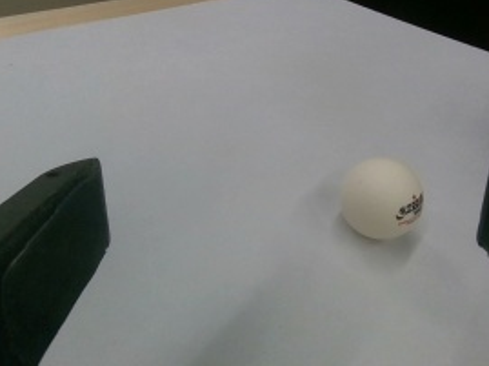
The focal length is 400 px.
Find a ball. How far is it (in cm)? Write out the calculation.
Position in the image: (382, 199)
Edge pixels: (342, 198), (424, 198)
Span in the image = 424 - 342 = 82 px
Real span ≈ 3.7 cm
Depth = focal length * real span / span in the image = 400 * 3.7 / 82 = 18.0 cm
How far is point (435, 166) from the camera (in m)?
0.258
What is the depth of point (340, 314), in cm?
16.7
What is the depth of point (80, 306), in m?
0.156
